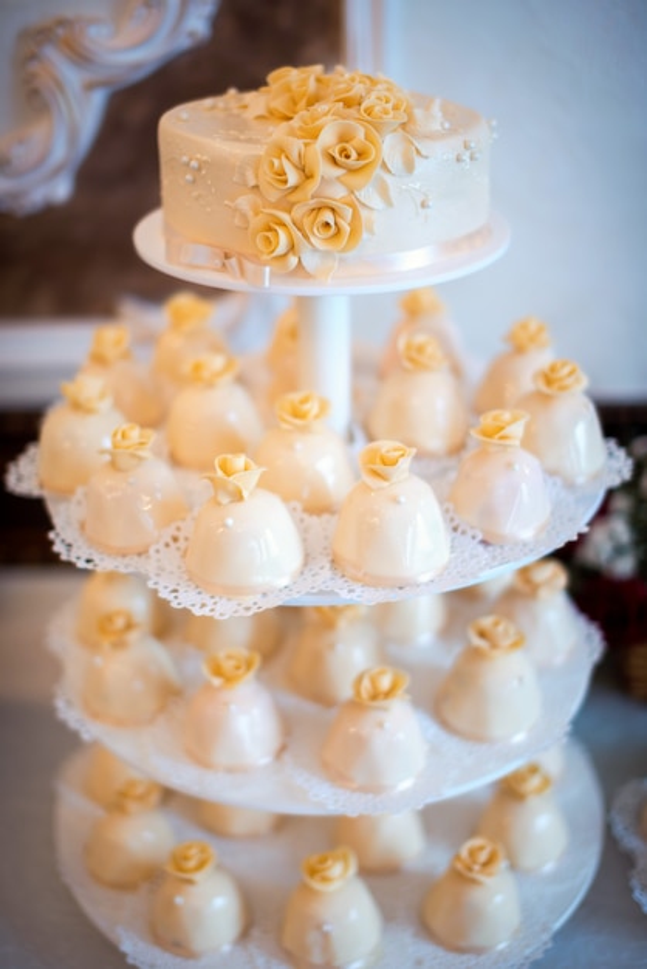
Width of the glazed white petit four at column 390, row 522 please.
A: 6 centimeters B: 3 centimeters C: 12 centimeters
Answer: A
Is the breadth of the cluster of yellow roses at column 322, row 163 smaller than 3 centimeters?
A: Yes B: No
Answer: B
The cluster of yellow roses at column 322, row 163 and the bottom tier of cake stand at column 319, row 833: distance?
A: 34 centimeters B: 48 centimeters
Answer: B
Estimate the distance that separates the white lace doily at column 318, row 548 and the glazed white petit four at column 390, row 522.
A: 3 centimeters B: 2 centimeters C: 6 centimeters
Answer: C
